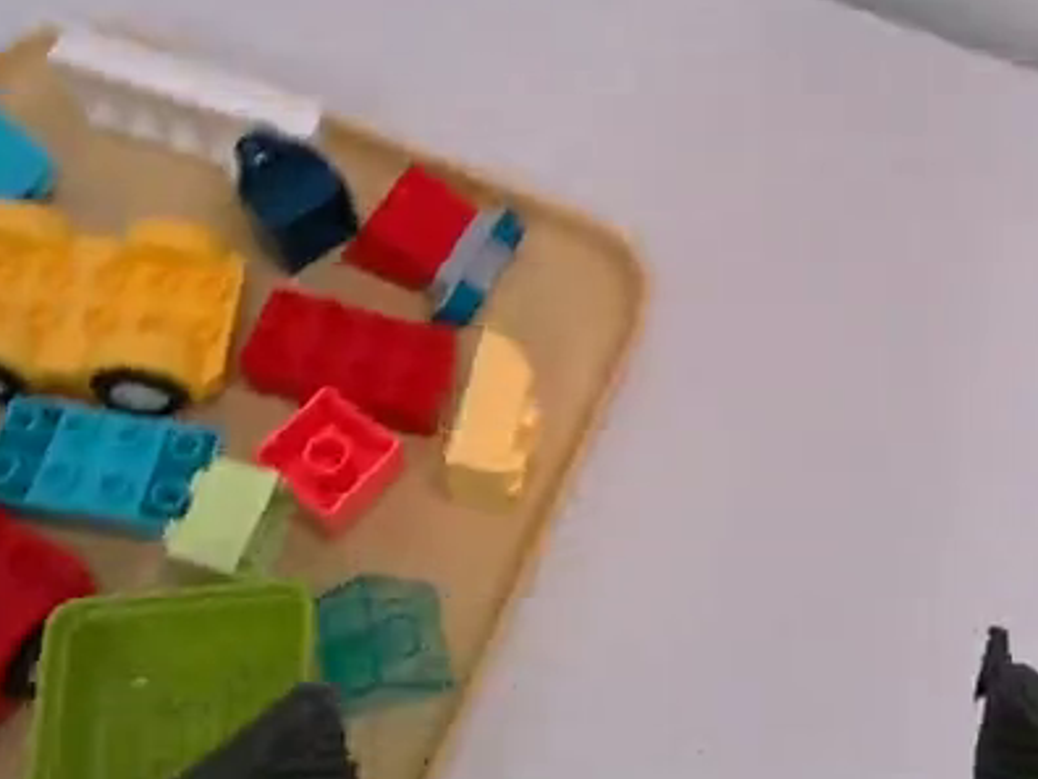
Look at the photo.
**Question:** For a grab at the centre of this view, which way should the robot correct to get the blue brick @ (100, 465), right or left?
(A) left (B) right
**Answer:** (A)

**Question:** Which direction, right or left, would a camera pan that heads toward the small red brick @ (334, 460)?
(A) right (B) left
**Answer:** (B)

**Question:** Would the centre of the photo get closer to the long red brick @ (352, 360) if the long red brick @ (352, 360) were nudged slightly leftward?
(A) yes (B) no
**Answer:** (B)

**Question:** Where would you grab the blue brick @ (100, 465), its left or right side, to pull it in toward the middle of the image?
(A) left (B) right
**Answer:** (B)

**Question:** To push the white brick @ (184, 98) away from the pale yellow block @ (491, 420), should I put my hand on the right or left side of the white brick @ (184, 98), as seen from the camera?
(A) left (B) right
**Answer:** (B)

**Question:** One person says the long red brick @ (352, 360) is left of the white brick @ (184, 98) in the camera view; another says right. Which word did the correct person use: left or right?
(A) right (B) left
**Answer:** (A)

